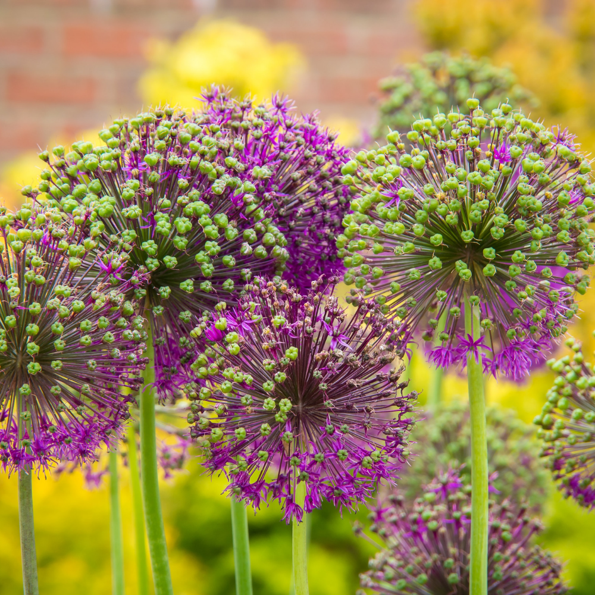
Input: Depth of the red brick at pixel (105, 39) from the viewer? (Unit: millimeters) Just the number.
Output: 2684
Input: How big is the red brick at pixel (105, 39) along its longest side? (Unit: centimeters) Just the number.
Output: 21.0
